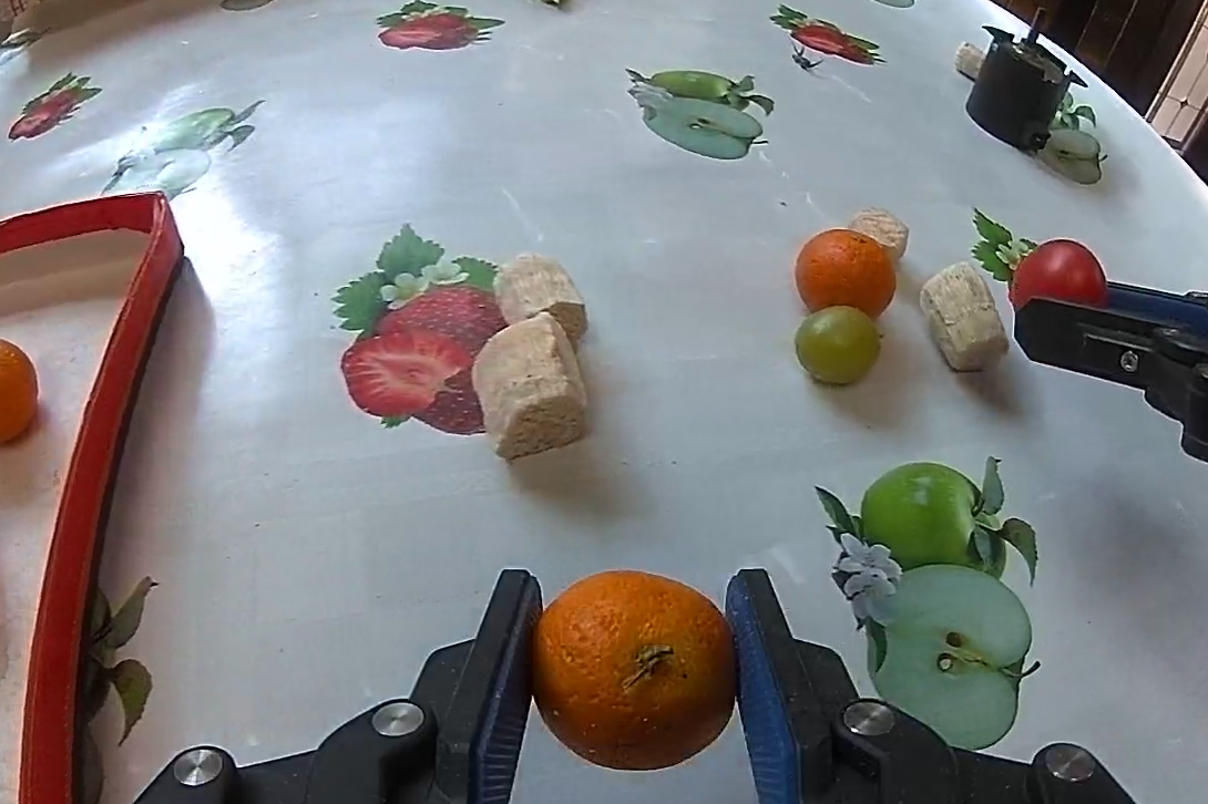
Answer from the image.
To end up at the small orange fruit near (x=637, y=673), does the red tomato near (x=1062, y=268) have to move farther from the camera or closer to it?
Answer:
Closer
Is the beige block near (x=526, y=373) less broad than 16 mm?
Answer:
No
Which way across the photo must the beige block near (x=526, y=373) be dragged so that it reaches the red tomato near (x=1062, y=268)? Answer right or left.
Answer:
Right
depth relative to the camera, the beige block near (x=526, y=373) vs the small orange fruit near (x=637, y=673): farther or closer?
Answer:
Farther
